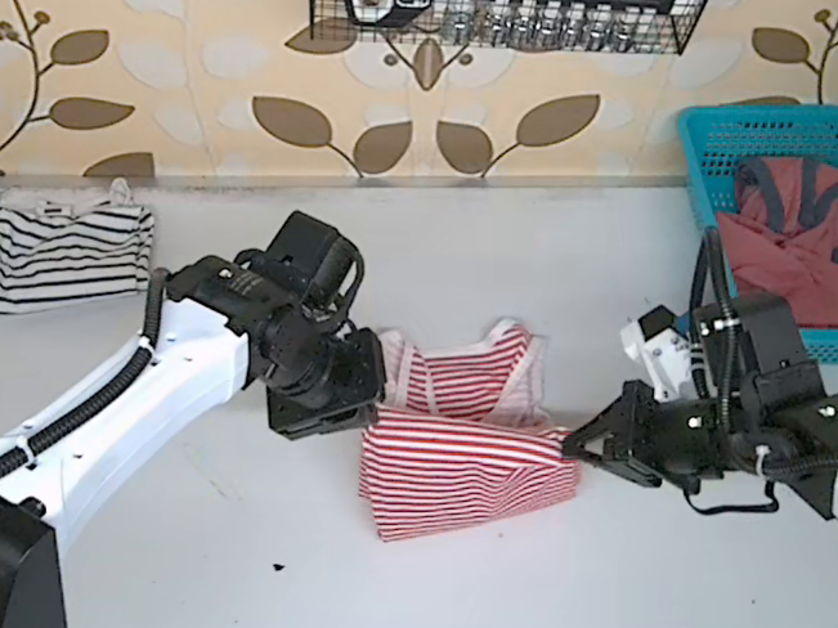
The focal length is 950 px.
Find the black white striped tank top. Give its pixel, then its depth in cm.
(45, 252), 112.2 cm
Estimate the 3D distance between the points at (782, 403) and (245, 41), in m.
0.713
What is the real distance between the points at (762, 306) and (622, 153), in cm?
59.9
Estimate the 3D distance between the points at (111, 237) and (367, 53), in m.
0.377
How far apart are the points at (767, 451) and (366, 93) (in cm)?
68.9
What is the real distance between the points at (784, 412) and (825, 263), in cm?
52.6
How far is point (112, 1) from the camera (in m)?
1.057
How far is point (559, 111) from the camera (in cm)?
118.0
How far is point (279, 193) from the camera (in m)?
1.228
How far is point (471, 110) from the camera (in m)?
1.183
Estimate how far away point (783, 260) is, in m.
1.062
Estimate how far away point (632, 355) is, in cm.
80.3
